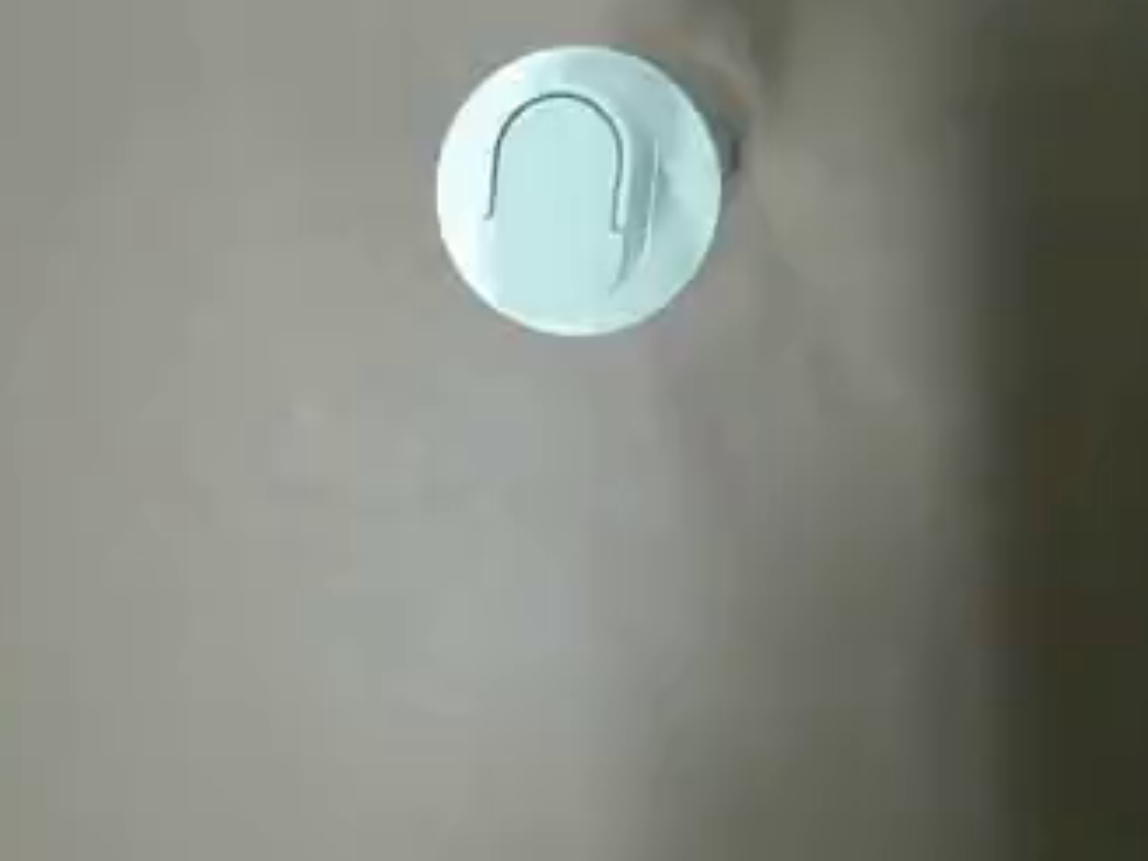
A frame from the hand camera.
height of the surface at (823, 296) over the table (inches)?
0.0
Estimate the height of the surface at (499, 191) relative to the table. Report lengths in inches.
9.9
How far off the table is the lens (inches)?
20.2
